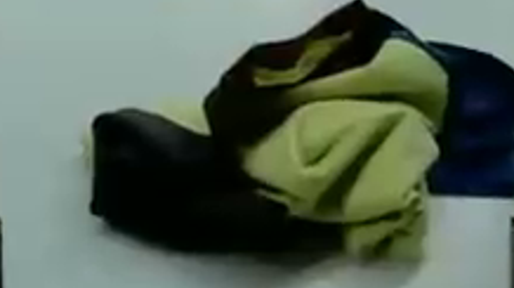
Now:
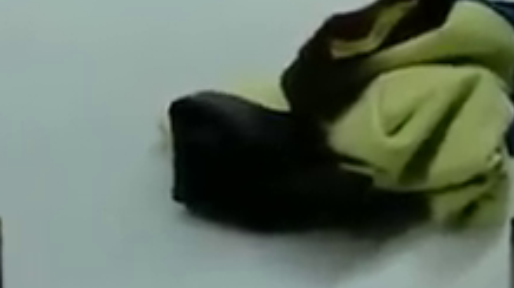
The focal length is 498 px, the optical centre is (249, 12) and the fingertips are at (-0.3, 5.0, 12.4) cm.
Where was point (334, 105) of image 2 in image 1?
[253, 132]
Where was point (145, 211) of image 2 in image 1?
[64, 223]
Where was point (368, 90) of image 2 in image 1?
[288, 120]
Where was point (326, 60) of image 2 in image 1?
[248, 87]
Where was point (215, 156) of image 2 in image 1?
[135, 174]
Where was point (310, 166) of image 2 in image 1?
[227, 190]
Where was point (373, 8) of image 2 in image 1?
[301, 40]
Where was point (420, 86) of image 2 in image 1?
[342, 119]
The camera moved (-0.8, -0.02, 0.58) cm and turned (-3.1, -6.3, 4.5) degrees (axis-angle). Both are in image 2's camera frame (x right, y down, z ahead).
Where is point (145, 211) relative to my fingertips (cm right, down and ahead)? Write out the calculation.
Same point in image 1: (64, 223)
Lens distortion: too large to triangulate
Depth by eye: about 24.5 cm
Right of the camera: about -5.6 cm
Down from the camera: about 10.6 cm
Offset = (right, down, depth) - fingertips = (-5.6, 10.6, 24.5) - (-0.3, 5.0, 12.4) = (-5.3, 5.6, 12.1) cm
Is that point where the fingertips would close? no
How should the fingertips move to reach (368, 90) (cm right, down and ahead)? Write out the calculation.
Same point in image 1: (288, 120)
Lens distortion: too large to triangulate
Depth by eye: about 25.8 cm
Right of the camera: about 6.4 cm
Down from the camera: about 4.2 cm
Offset = (right, down, depth) - fingertips = (6.4, 4.2, 25.8) - (-0.3, 5.0, 12.4) = (6.7, -0.8, 13.4) cm
Is that point where the fingertips would close? no
